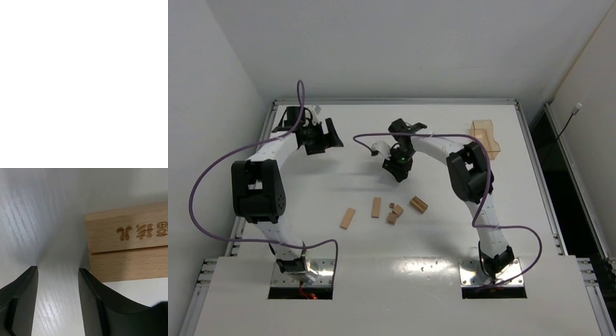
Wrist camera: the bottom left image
Tell me the sideways offset of the engraved plank seen at (x=147, y=241) relative to the end effector. Use m. Answer: Right by 0.060 meters
